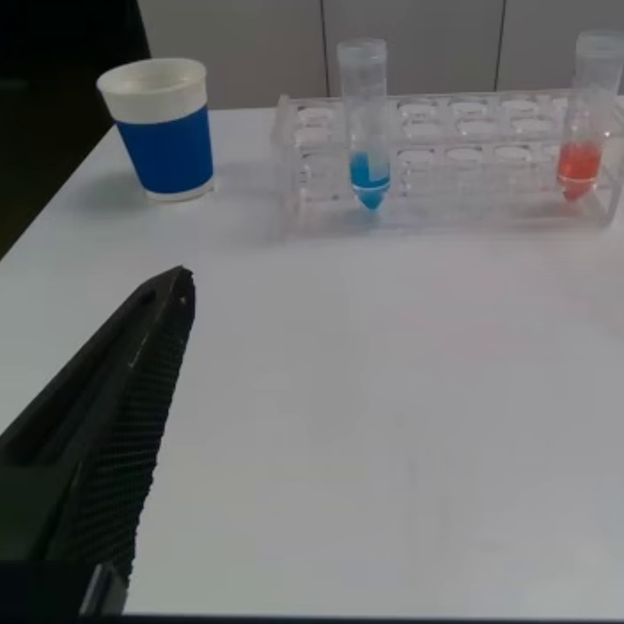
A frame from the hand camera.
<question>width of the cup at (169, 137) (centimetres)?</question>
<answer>6.3</answer>
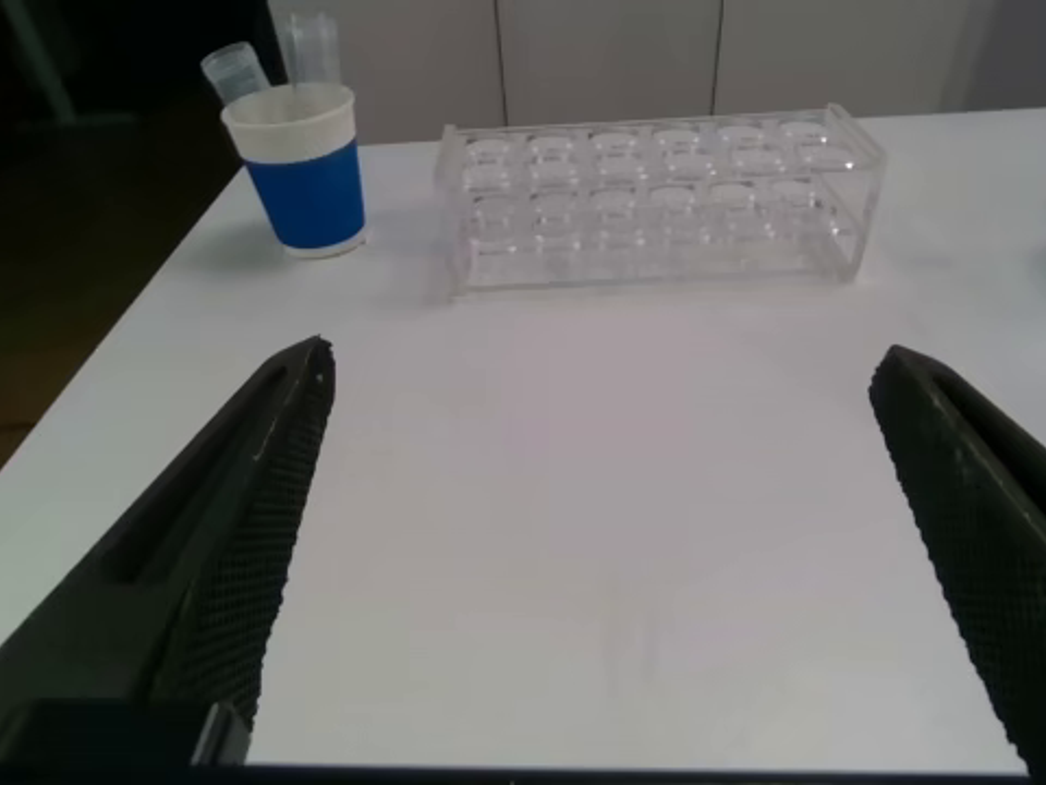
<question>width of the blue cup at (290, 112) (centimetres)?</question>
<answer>6.5</answer>
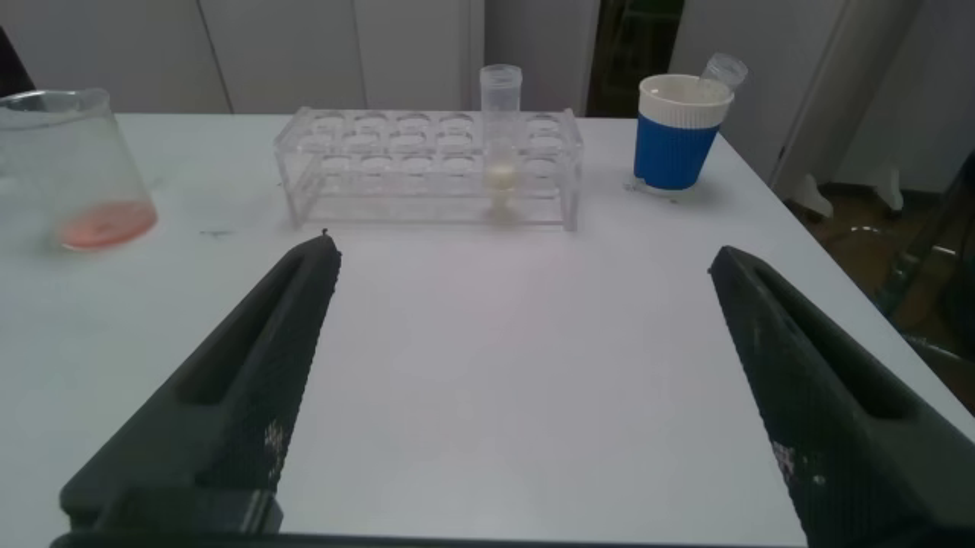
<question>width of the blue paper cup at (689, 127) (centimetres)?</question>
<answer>6.3</answer>
